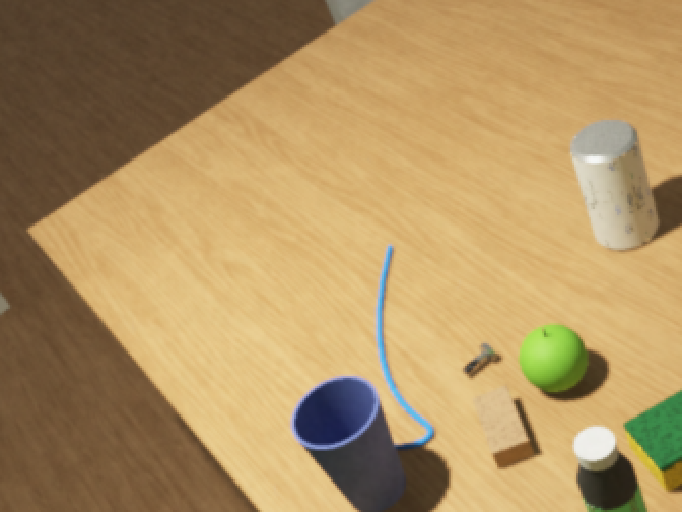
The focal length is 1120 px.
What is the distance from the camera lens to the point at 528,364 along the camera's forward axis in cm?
99.7

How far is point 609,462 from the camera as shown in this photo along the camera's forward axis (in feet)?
2.617

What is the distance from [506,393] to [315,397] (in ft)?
0.574

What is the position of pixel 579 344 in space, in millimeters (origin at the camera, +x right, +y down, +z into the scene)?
(214, 79, 995)

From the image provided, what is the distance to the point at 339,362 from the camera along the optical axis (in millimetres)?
1155

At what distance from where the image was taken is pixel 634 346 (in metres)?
1.027

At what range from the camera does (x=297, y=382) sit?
1156 mm

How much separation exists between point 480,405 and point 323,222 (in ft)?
1.327

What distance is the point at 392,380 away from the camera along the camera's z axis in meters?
1.101

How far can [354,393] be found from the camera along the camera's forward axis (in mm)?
984

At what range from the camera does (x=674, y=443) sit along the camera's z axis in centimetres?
89.1

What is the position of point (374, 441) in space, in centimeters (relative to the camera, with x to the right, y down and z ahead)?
(2.8, 15.5, 93.8)

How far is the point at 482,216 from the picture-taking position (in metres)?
1.247

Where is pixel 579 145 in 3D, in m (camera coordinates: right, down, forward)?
(0.232, -0.107, 1.076)
